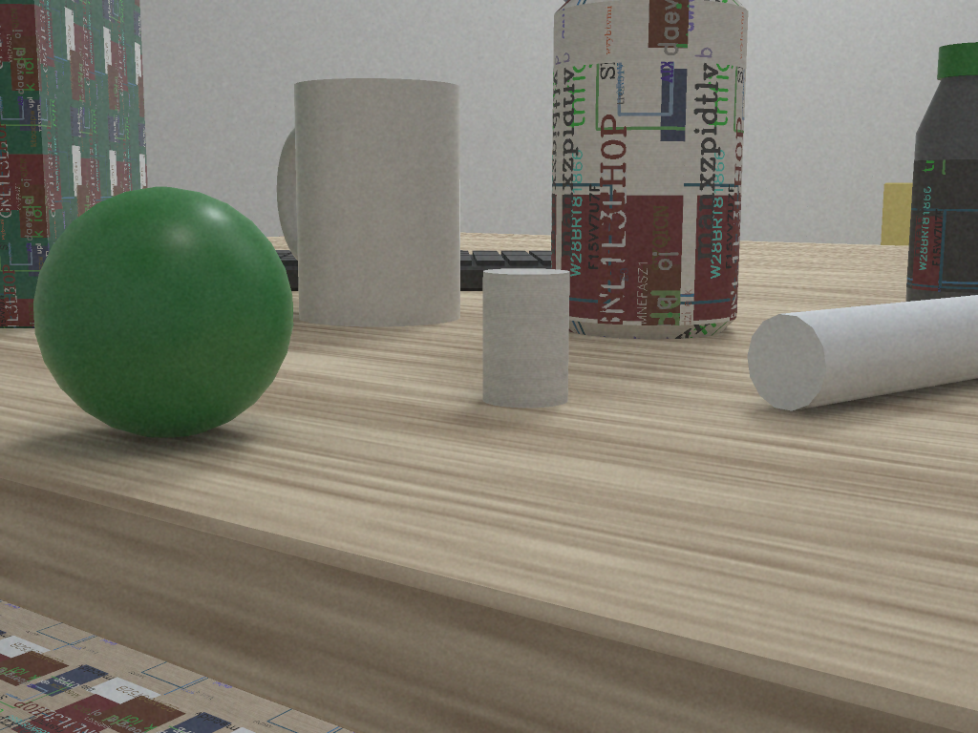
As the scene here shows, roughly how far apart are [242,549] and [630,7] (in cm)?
29.1

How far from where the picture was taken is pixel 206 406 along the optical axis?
0.244 metres

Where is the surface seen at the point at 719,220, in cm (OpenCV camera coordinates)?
(8.8, -5.6, 43.3)

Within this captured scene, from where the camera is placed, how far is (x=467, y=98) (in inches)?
140.19

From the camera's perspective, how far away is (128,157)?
1.912 ft

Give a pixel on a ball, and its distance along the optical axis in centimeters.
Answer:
(163, 312), 23.1 centimeters

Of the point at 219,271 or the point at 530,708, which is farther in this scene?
the point at 219,271

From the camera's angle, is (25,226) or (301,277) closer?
(25,226)

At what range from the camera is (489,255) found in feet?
2.294

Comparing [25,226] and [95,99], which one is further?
[95,99]

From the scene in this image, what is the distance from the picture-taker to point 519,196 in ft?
11.690

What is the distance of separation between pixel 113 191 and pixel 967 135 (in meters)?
0.390

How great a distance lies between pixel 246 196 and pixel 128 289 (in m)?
3.696

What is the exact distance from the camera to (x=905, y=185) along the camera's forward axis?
276.7cm

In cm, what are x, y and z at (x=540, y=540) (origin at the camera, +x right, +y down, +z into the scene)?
(0.8, 2.8, 18.5)

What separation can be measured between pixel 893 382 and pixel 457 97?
251 mm

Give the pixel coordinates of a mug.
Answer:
[373,200]

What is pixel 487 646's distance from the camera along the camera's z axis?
16.2cm

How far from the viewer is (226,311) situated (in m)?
0.237
